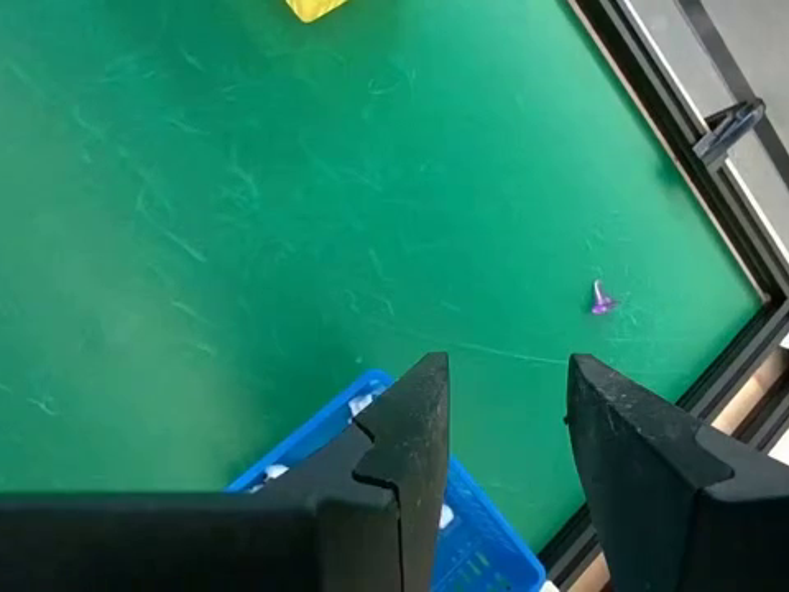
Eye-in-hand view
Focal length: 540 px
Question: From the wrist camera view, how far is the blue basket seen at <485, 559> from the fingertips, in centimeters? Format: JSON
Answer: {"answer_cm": 25.4}

